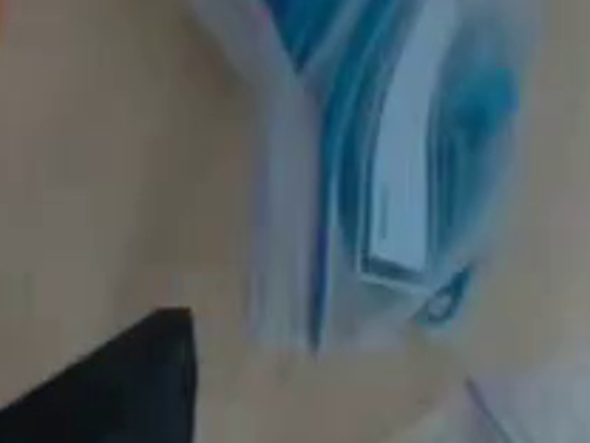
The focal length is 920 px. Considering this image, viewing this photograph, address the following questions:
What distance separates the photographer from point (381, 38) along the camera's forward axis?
0.24 metres

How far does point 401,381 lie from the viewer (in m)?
0.25

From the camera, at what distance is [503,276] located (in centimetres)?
26.2

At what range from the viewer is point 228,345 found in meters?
0.23

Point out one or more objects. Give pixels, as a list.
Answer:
- blue rubber bands (463, 109)

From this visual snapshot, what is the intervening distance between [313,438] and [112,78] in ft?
0.34

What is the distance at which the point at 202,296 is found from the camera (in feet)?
0.76

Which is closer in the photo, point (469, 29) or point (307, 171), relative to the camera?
point (307, 171)

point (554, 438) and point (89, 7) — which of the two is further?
point (554, 438)

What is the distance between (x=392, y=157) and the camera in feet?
0.81

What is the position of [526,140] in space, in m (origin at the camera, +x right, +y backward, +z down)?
(0.069, -0.269, -0.024)

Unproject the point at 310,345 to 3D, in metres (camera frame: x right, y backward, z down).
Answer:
(0.004, -0.239, 0.032)

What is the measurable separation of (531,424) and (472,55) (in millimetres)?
107

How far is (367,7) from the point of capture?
0.25 m

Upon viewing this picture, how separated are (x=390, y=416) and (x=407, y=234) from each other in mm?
48

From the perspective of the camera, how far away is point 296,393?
0.24 m

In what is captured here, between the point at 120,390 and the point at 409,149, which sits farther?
the point at 409,149

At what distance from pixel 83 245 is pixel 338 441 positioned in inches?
3.22
